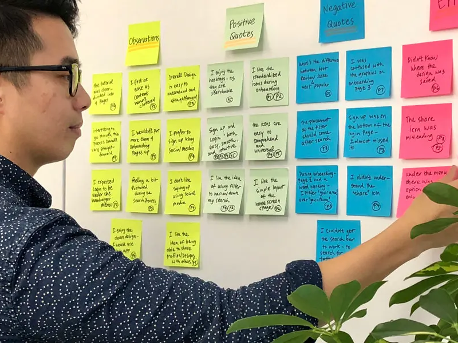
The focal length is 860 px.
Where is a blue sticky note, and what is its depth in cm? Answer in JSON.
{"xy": [368, 73], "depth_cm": 122.3}
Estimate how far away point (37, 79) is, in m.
1.144
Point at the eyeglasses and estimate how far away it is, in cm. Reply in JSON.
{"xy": [67, 67], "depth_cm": 116.1}
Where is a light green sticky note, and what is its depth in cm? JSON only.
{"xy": [269, 82], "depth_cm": 130.2}
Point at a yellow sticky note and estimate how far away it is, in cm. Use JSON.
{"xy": [182, 244], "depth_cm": 138.6}
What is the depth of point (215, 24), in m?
1.362
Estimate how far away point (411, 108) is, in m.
1.193
